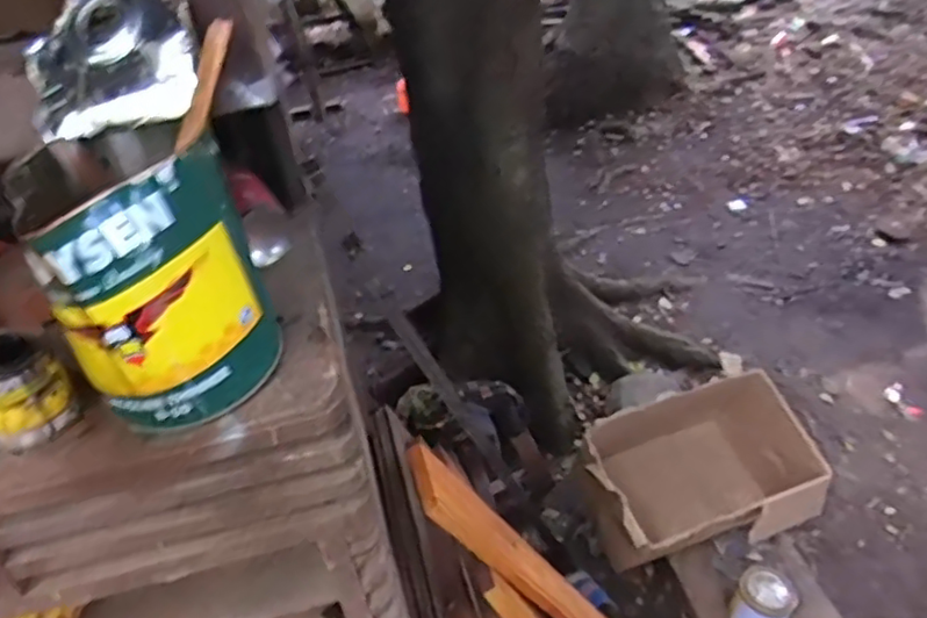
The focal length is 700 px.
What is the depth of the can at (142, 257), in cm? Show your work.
Edges: (100, 133), (201, 424)
Actual size ≈ 24.3 cm
Size in pixels = √((201 − 100)² + (424 − 133)²) = 308 px
Depth = focal length × actual size / size in pixels = 700 × 24.3 / 308 = 55.2 cm
